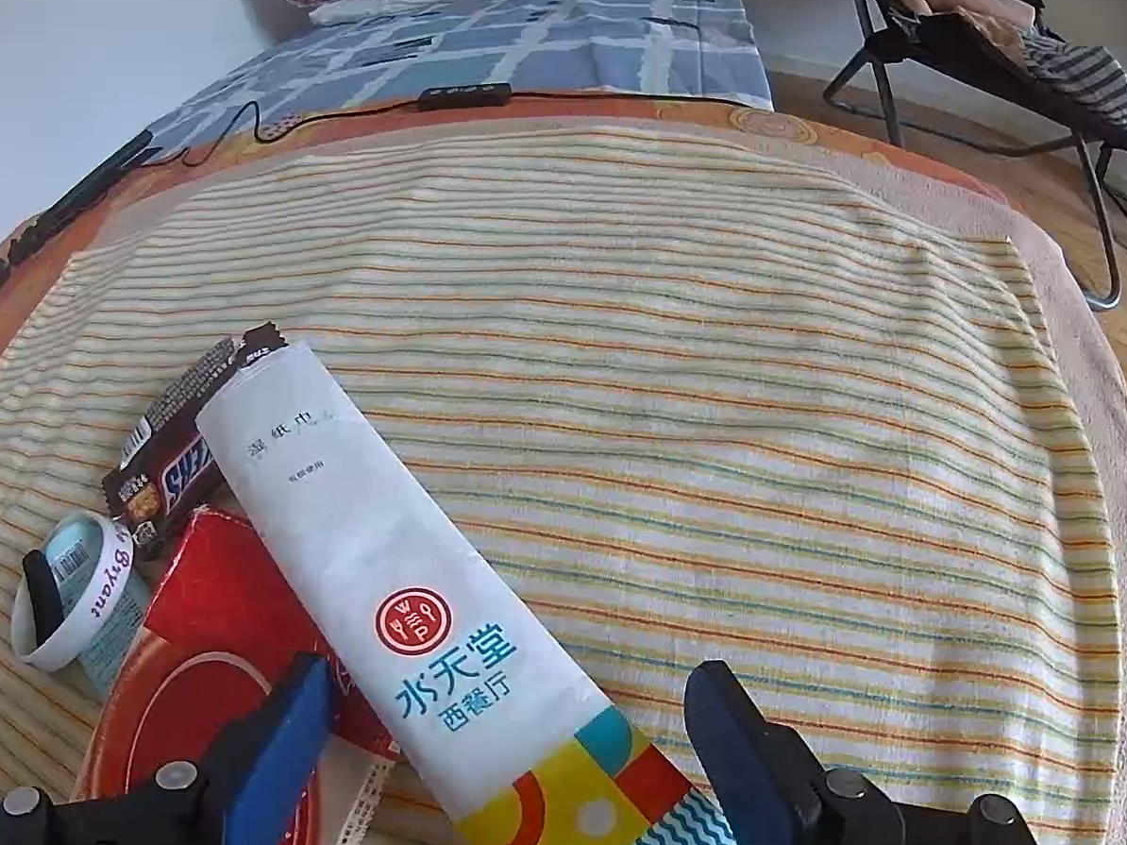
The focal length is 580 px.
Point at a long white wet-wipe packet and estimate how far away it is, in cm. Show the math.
Position in the image: (462, 663)
Opposite edges: (397, 742), (545, 627)
Size in the image = √((545 - 397)² + (742 - 627)²) = 187 px
Real size ≈ 3.6 cm
Distance from the camera = focal length × real size / size in the image = 580 × 3.6 / 187 = 11.2 cm
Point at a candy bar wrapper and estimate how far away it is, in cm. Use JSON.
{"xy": [169, 464], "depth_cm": 17.1}
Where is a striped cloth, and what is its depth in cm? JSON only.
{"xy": [782, 436], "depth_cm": 15.2}
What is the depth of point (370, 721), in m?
0.116
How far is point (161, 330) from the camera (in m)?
0.234
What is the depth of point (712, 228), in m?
0.201
